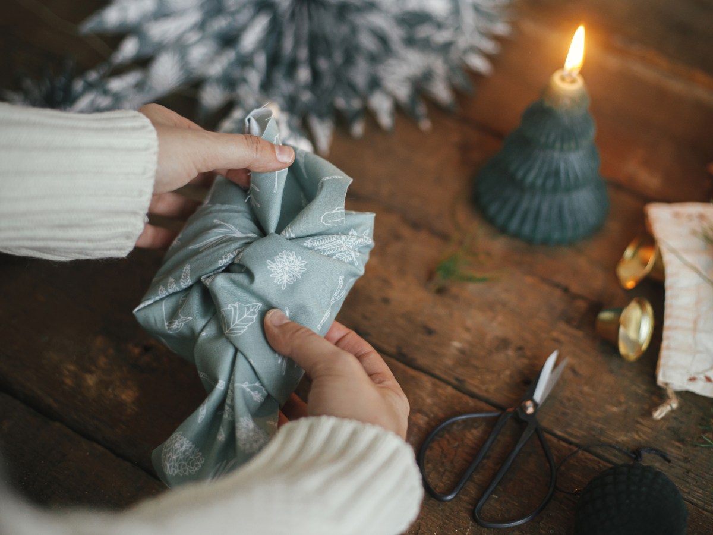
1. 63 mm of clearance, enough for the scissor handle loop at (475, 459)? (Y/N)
Y
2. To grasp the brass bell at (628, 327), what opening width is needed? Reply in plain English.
Edge to edge, the brass bell at (628, 327) spans 44 mm.
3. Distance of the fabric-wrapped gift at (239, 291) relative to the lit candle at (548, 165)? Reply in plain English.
A straight line from the lit candle at (548, 165) to the fabric-wrapped gift at (239, 291) would be 300 mm long.
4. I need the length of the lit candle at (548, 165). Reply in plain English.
The true length of the lit candle at (548, 165), not its pixel size, is 195 mm.
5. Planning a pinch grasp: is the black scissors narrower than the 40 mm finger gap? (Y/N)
N
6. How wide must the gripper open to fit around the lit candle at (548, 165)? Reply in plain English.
The span of the lit candle at (548, 165) from edge to edge is 99 mm.
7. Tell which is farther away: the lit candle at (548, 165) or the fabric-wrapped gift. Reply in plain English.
Comparing how far the lit candle at (548, 165) and the fabric-wrapped gift are from the camera, the farther is the lit candle.
